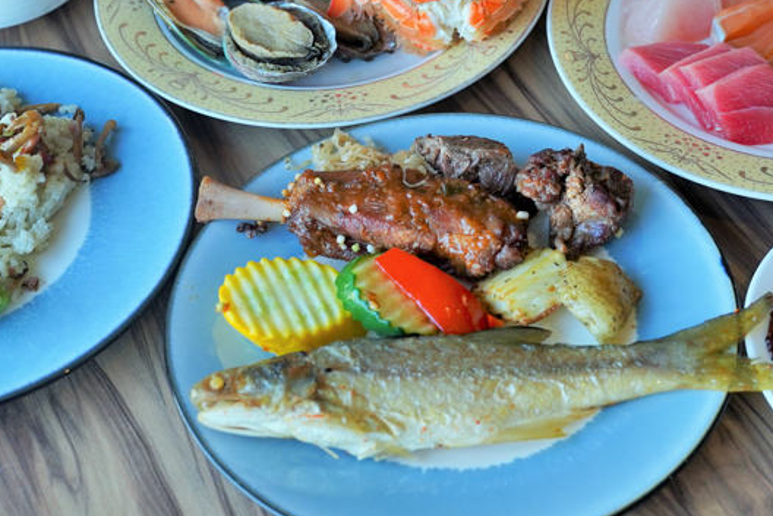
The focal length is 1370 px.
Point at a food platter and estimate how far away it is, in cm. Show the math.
Position in the image: (482, 480)
Edge pixels: (188, 422), (732, 308)
Apparent span = sqrt((732 - 188)^2 + (422 - 308)^2) = 556 px
Physical span ≈ 23.2 cm
Distance from the camera = focal length * physical span / apparent span = 1370 * 23.2 / 556 = 57.2 cm
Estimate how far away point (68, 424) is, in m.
0.62
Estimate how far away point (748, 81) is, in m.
0.69
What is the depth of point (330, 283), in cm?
63.2
